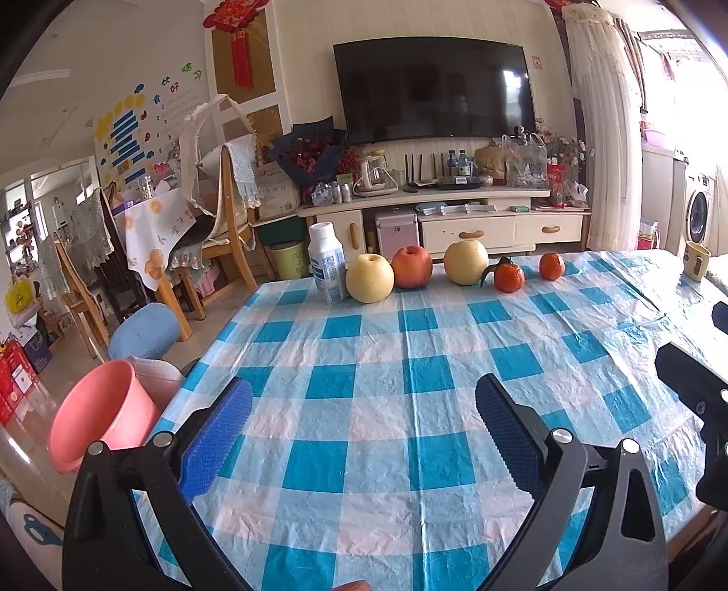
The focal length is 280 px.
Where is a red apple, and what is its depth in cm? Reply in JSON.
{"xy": [412, 266], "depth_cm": 46.1}
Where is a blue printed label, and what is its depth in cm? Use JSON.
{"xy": [326, 264], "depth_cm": 44.3}
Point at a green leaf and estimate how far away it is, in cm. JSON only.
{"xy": [486, 272], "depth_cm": 44.8}
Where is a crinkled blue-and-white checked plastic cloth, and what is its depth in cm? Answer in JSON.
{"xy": [364, 364], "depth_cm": 33.9}
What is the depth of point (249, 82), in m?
1.263
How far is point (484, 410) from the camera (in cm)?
10.0
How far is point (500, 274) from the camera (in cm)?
42.5
